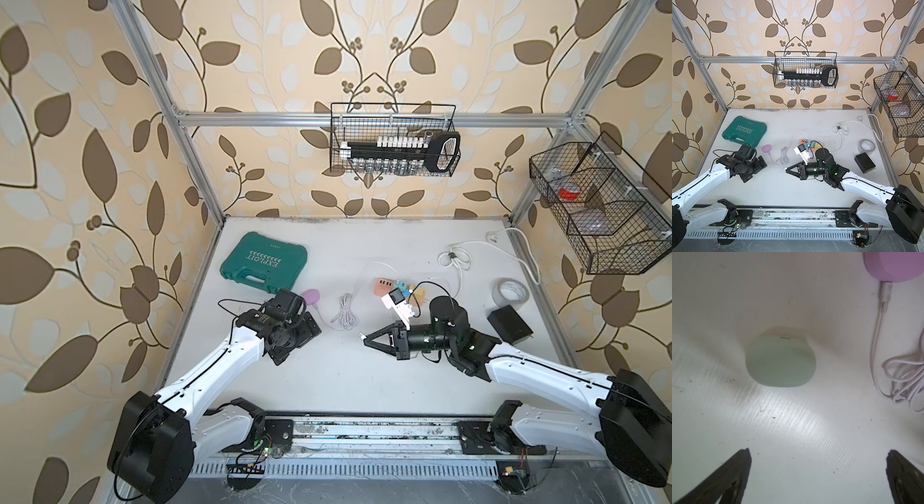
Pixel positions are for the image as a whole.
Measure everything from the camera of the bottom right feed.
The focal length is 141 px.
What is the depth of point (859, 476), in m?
0.227
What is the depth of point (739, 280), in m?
0.110
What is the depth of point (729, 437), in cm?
14.1
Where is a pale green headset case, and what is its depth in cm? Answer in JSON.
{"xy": [780, 358], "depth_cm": 11.0}
